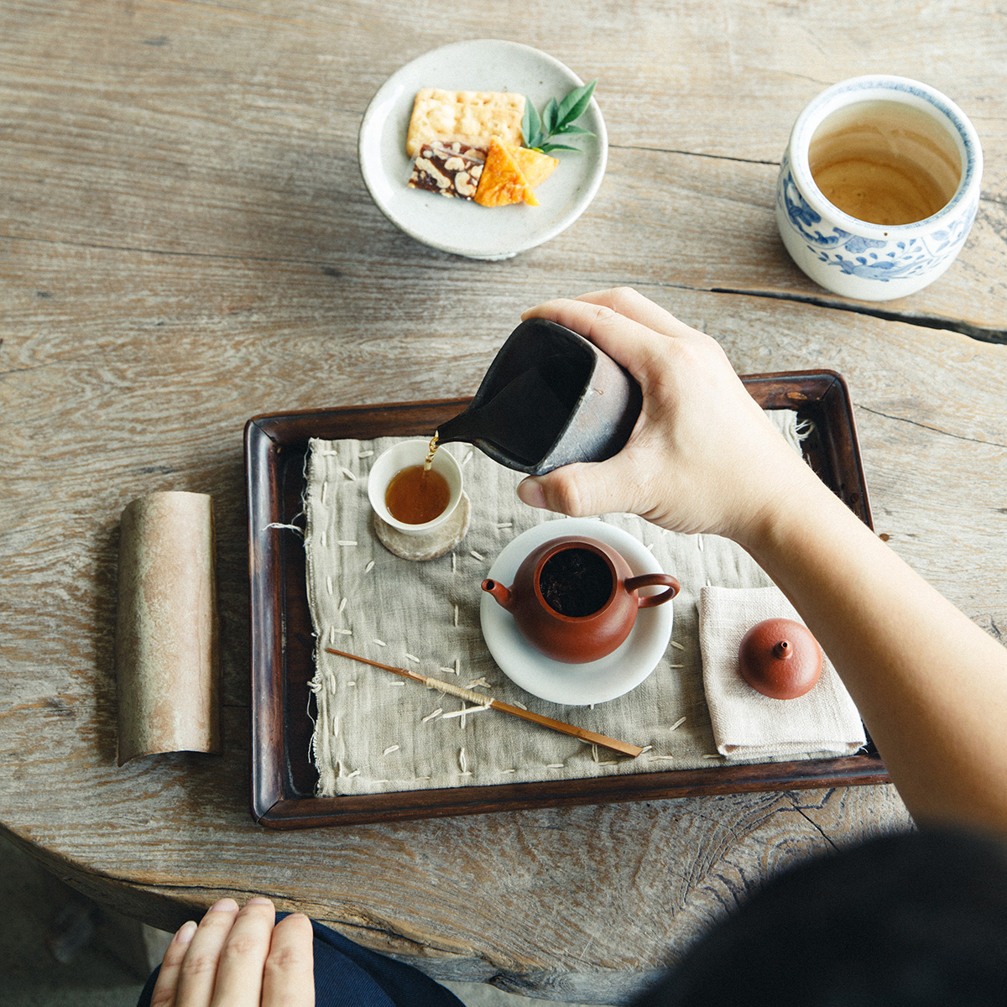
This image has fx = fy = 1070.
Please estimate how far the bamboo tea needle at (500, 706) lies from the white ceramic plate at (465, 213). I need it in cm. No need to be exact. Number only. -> 33
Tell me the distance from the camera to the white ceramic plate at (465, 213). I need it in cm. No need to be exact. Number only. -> 72
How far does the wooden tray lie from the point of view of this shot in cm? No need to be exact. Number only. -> 67
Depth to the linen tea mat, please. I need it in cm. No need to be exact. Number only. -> 65
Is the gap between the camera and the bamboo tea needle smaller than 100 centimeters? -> Yes
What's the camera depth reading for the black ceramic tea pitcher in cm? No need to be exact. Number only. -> 56
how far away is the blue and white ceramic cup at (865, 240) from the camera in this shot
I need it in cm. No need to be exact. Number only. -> 66
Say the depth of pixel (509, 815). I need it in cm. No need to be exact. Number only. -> 64
